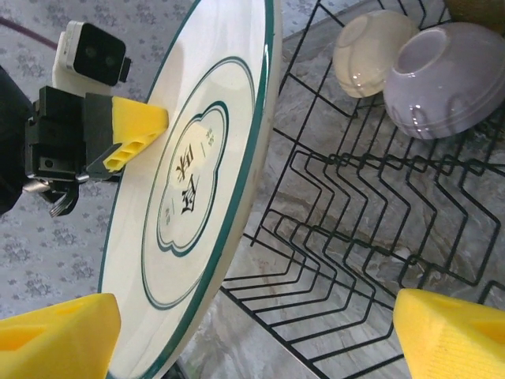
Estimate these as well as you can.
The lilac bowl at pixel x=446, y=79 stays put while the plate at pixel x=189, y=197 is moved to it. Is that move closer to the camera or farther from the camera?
farther
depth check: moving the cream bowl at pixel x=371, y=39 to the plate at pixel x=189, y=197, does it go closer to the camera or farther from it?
closer
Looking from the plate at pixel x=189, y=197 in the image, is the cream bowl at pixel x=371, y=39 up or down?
up
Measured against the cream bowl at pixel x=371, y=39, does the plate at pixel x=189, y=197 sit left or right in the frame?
left
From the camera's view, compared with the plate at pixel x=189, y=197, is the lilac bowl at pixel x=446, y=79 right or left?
right
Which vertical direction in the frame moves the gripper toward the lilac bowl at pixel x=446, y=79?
up
